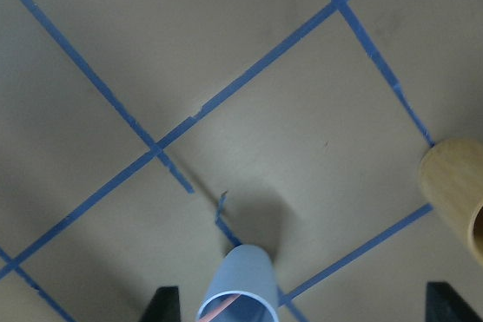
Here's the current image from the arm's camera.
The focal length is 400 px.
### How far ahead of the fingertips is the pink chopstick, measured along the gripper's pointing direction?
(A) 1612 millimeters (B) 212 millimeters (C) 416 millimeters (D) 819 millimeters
B

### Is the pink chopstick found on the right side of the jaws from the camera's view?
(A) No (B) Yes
A

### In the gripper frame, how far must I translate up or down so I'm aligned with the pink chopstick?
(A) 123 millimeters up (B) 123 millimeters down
B

